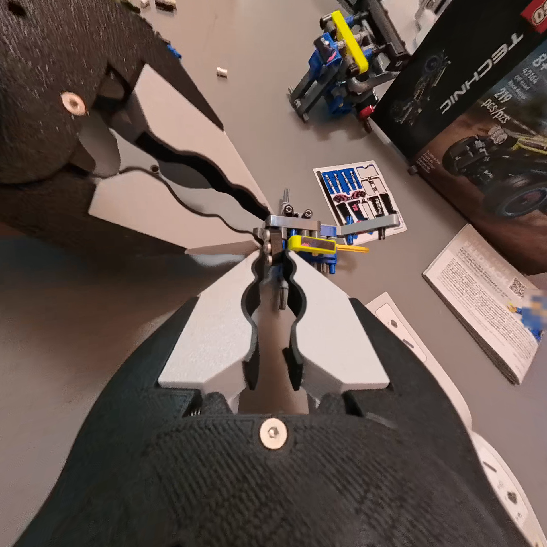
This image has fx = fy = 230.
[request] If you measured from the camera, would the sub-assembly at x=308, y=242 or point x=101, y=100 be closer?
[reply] Point x=101, y=100 is closest.
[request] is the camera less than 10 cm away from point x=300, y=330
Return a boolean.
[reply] True
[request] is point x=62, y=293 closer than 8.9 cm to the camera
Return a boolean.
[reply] False
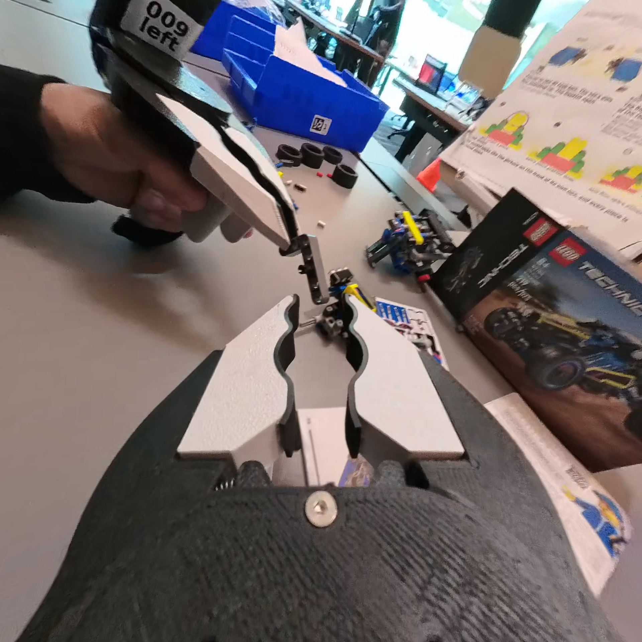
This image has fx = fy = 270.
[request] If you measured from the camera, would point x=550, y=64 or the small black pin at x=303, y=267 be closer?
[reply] The small black pin at x=303, y=267 is closest.
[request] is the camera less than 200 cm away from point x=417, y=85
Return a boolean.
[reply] False
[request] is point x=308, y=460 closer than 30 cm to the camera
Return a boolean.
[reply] True
